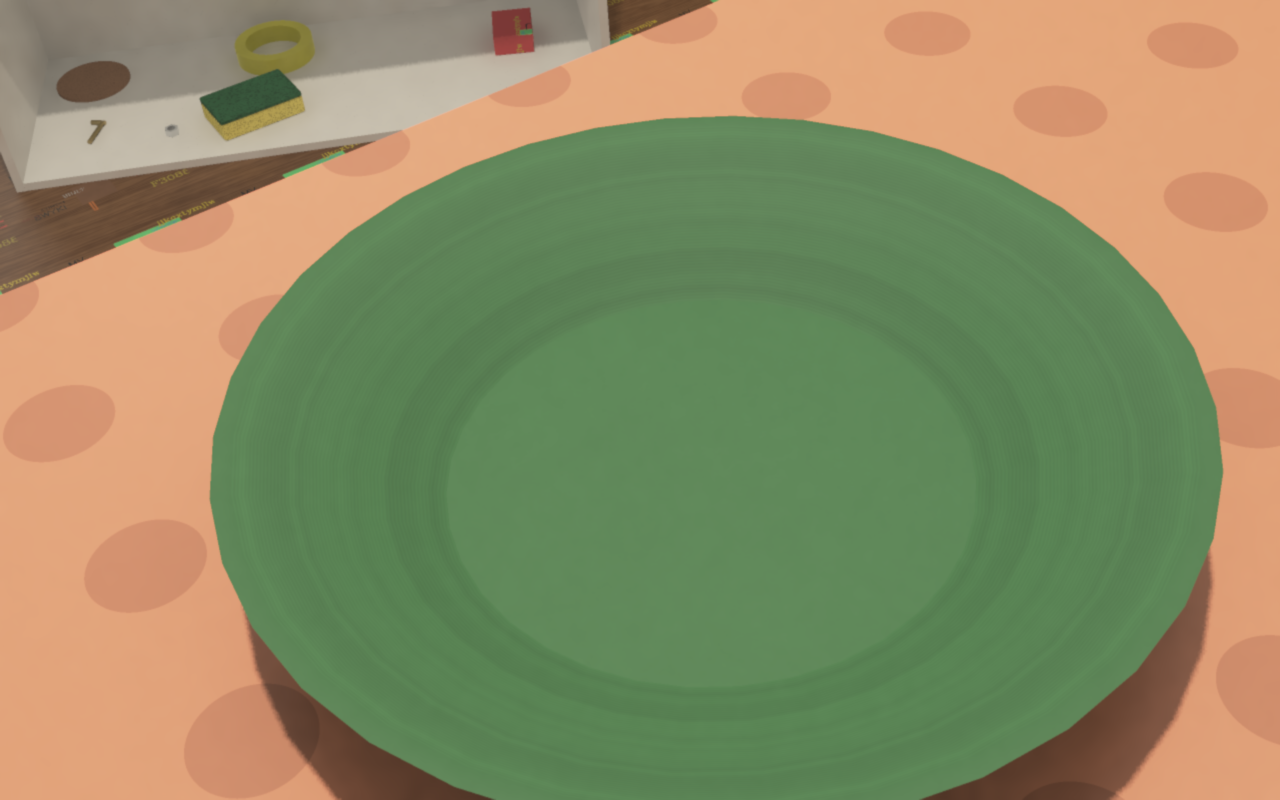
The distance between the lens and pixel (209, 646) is 0.231 m.
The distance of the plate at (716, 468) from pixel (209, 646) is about 0.083 m.
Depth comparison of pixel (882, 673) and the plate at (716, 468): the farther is the plate at (716, 468).
